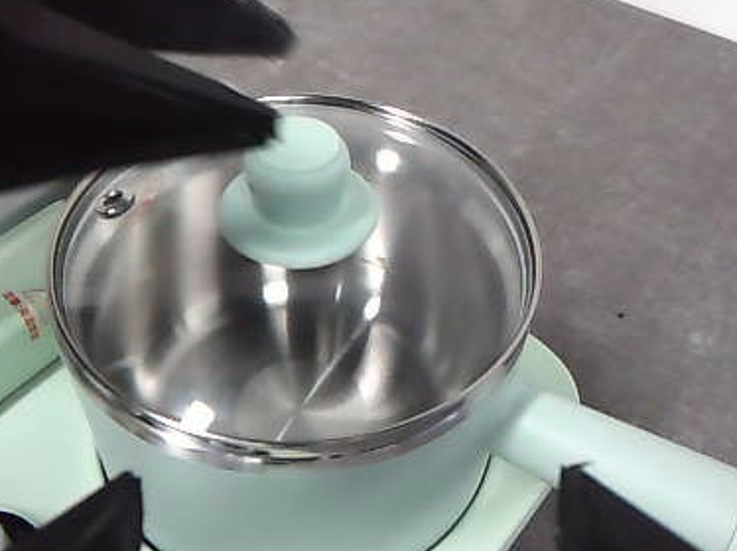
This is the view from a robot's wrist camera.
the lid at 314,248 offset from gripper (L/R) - 11 millimeters left.
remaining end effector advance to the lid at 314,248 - 144 millimeters.
